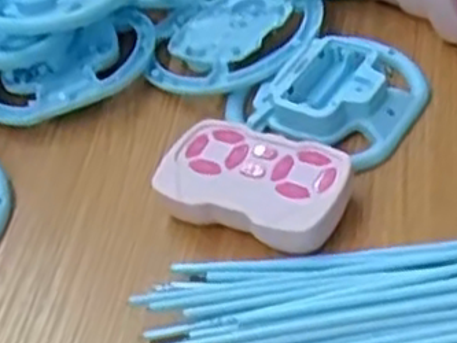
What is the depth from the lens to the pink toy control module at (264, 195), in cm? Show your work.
Opposite edges: (164, 155), (345, 212)
Real size across the view ≈ 8.8 cm
Size in the image = sqrt((345 - 164)^2 + (212 - 155)^2) = 190 px
Focal length ≈ 860 px
Depth = focal length * real size / size in the image = 860 * 8.8 / 190 = 39.8 cm
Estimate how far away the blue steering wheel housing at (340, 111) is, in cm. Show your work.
Opposite edges: (229, 96), (385, 161)
Real size across the view ≈ 8.7 cm
Size in the image = sqrt((385 - 229)^2 + (161 - 96)^2) = 169 px
Depth = focal length * real size / size in the image = 860 * 8.7 / 169 = 44.3 cm
